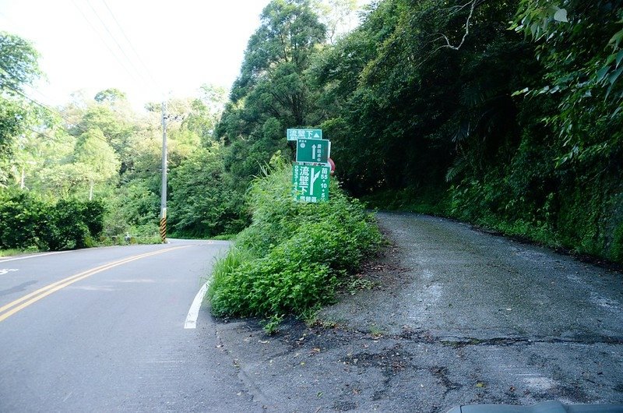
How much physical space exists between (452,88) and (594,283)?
11249 mm

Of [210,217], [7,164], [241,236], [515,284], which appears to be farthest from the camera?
[210,217]

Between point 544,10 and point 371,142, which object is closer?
point 544,10

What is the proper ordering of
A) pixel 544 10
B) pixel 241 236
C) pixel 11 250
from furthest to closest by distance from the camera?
pixel 11 250 → pixel 241 236 → pixel 544 10

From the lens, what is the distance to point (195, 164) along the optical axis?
41.0m

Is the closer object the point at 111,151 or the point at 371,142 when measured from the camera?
the point at 371,142

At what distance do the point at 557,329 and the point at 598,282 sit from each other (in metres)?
2.76

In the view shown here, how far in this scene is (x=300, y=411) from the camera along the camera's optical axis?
12.7 ft

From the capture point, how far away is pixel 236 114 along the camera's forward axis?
92.9 ft

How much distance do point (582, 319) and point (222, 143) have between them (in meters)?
32.5

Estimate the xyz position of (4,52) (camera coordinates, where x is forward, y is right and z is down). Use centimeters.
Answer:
(2269, -1564, -783)

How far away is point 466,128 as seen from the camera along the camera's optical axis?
16000 mm

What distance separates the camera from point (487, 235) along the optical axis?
40.5 feet

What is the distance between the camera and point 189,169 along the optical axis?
4150cm

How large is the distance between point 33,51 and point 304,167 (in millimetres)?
21126

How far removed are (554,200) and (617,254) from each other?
318 cm

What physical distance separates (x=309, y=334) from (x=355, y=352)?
86 centimetres

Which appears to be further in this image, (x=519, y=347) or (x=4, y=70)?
(x=4, y=70)

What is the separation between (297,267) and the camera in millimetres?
6945

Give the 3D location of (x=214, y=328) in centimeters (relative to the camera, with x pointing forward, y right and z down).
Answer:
(646, -141, 177)

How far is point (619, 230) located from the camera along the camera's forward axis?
8.79 meters

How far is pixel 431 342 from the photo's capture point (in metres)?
4.94

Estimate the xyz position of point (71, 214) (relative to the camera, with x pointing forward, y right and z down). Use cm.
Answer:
(1986, -1070, 36)
